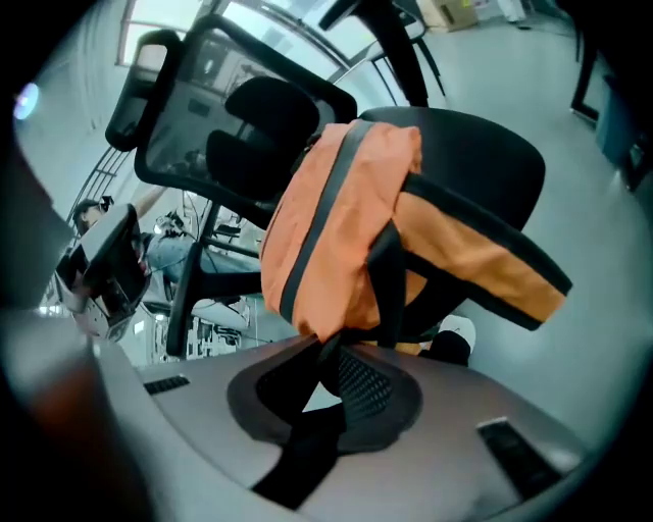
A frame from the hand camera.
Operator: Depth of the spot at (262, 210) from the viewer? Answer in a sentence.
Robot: Seen from the camera, the spot at (262, 210) lies at a depth of 474 millimeters.
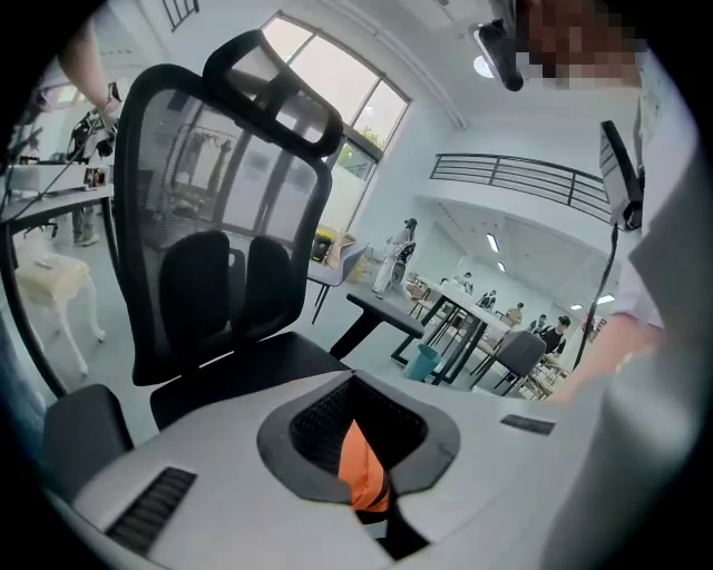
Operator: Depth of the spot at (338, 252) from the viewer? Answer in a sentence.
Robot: Seen from the camera, the spot at (338, 252) lies at a depth of 3226 millimeters.
